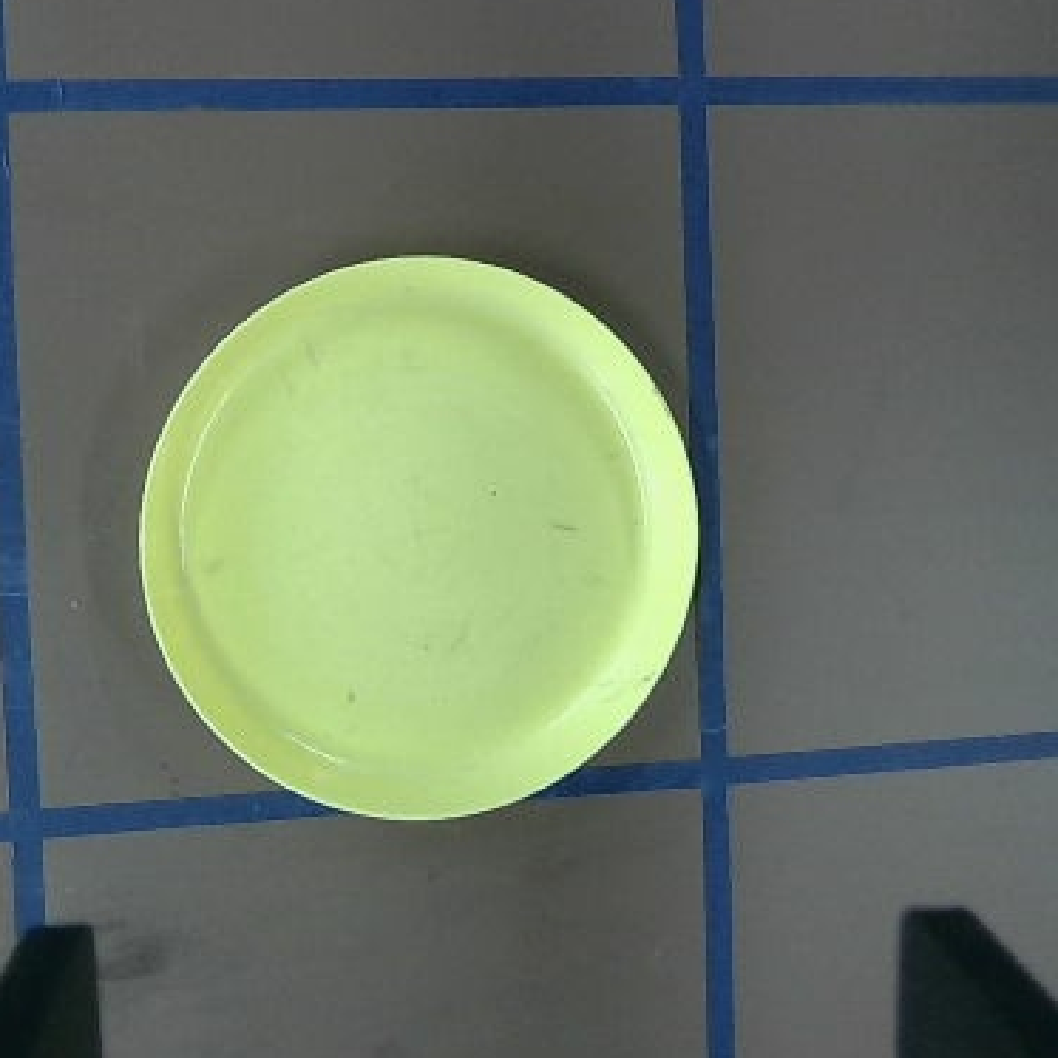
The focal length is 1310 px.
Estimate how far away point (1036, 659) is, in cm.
48.0
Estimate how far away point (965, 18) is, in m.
0.465
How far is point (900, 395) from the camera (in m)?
0.468
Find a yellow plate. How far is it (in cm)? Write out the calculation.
Location: (418, 529)
Opposite edges: (418, 259), (418, 818)
Apparent size = 818 − 259 = 559 px
True size ≈ 18.6 cm
Depth = focal length × true size / apparent size = 1310 × 18.6 / 559 = 43.6 cm
